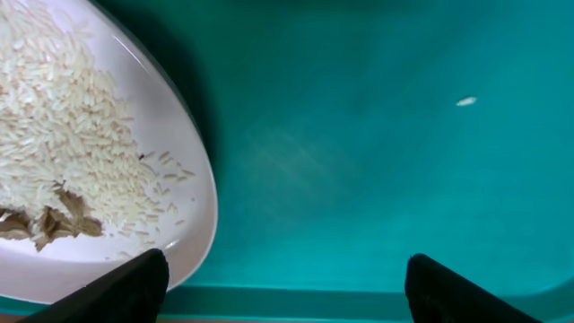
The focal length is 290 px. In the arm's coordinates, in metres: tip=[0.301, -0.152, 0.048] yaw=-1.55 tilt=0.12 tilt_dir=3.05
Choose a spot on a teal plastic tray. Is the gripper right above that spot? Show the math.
Teal plastic tray: at (373, 174)
Spot straight below the gripper: (287, 173)
Offset right in the picture ≈ 0.041 m
Offset up in the picture ≈ 0.001 m
Picture right, in the arm's axes = (cos(yaw), sin(yaw)) = (cos(-1.55), sin(-1.55)) = (0.021, -1.000)
Picture up, in the arm's axes = (-sin(yaw), cos(yaw)) = (1.000, 0.021)
Move = offset right × picture right + offset up × picture up = 0.041 × (0.021, -1.000) + 0.001 × (1.000, 0.021) = (0.002, -0.041) m
Goal = tip + move = (0.301, -0.152) + (0.002, -0.041) = (0.303, -0.193) m
Length of the move = √(0.002² + (-0.041)²) = 0.041 m
Lined up (within 0.02 m)? 0.041 ≥ 0.02, so no
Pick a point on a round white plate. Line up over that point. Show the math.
Round white plate: at (45, 274)
Spot straight below the gripper: (287, 173)
Offset right in the picture ≈ -0.145 m
Offset up in the picture ≈ -0.072 m
Picture right, in the arm's axes = (cos(yaw), sin(yaw)) = (cos(-1.55), sin(-1.55)) = (0.021, -1.000)
Picture up, in the arm's axes = (-sin(yaw), cos(yaw)) = (1.000, 0.021)
Move = offset right × picture right + offset up × picture up = -0.145 × (0.021, -1.000) + (-0.072) × (1.000, 0.021) = (-0.075, 0.143) m
Goal = tip + move = (0.301, -0.152) + (-0.075, 0.143) = (0.226, -0.009) m
Length of the move = √((-0.075)² + 0.143²) = 0.161 m
Lined up to begin with (within 0.02 m)? 0.161 ≥ 0.02, so no
